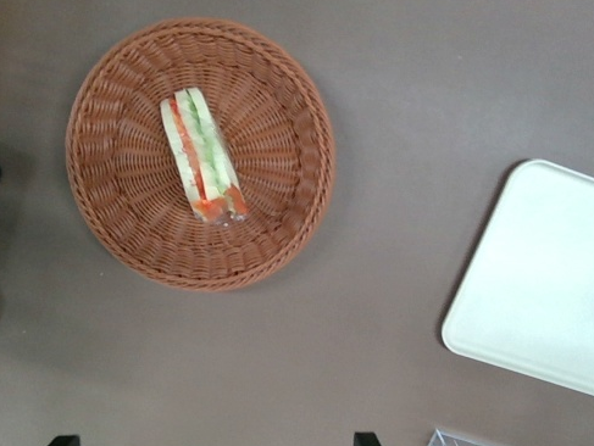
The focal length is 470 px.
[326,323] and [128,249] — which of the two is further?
[326,323]

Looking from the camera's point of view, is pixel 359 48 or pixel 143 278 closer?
pixel 359 48

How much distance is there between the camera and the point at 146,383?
24.84 inches

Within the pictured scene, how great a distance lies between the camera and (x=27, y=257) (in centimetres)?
59.0

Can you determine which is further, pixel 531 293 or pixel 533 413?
pixel 533 413

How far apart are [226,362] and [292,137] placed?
0.310 metres

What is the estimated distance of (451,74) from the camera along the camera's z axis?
559mm

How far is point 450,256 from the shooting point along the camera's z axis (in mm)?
604

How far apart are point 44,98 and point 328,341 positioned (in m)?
0.460

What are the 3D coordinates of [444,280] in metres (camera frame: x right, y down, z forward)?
(0.190, 0.075, 0.611)

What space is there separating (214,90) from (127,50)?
0.098 meters

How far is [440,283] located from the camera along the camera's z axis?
0.611 metres

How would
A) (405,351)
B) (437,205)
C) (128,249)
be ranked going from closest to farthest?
1. (128,249)
2. (437,205)
3. (405,351)

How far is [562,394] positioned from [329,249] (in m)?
0.389

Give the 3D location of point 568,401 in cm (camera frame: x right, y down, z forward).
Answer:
(37.9, 24.9, 65.2)

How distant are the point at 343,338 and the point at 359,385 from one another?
76 millimetres

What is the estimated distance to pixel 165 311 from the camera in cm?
60.9

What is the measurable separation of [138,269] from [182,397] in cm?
21.3

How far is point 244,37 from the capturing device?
1.614 ft

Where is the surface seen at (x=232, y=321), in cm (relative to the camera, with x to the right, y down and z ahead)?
(-8.5, 13.0, 61.5)

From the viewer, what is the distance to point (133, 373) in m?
0.627

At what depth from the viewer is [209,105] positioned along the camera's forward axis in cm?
53.4

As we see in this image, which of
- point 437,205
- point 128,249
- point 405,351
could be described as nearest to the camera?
point 128,249
